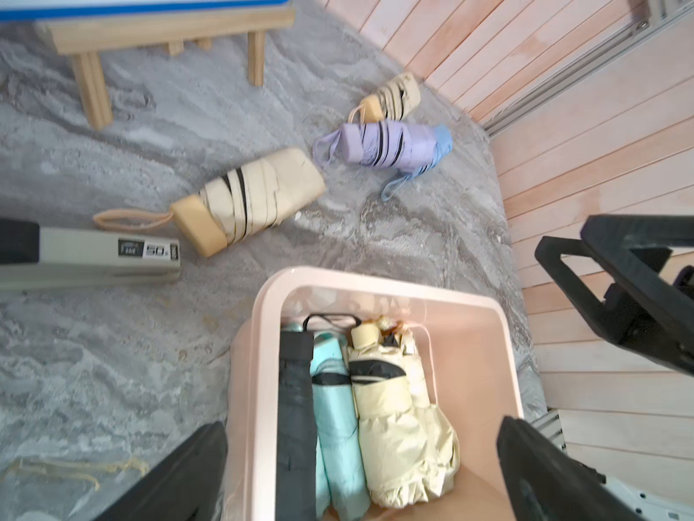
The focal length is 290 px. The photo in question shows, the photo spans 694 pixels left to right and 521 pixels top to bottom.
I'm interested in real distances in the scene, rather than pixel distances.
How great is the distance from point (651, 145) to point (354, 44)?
0.619 meters

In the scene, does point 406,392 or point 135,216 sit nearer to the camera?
point 135,216

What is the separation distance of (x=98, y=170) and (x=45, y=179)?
0.033 meters

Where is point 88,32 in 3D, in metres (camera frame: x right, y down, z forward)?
(-0.167, -0.139, 0.201)

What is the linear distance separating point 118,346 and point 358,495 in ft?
0.771

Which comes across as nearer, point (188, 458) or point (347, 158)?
point (188, 458)

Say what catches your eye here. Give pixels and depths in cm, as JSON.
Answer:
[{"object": "wooden easel", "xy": [169, 27], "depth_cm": 23.5}, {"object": "grey stapler", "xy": [110, 258], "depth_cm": 21.4}, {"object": "lilac umbrella", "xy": [382, 144], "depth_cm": 42.0}]

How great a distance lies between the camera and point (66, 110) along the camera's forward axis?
25.5 cm

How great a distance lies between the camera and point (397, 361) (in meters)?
0.299

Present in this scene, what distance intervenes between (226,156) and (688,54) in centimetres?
84.9

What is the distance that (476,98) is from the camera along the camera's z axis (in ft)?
2.405

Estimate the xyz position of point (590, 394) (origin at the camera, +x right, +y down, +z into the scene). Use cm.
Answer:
(54.5, 28.0, 61.3)

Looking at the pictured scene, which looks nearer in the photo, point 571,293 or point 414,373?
point 571,293

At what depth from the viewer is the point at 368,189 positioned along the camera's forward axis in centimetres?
44.6

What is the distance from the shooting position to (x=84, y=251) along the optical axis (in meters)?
0.204

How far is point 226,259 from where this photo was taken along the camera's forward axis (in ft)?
0.985

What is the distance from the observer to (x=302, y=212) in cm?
36.6

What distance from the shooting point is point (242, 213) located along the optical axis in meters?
0.287
